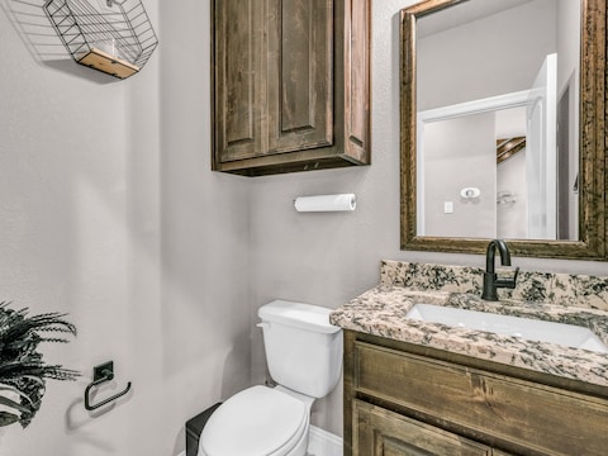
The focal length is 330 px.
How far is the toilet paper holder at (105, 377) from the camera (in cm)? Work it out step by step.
Opposite edges: (83, 407), (132, 382)
Actual size ≈ 19.8 cm
Size in pixels = √((132 − 83)² + (407 − 382)²) = 55 px
Distance from the camera = focal length × actual size / size in pixels = 330 × 19.8 / 55 = 118.8 cm
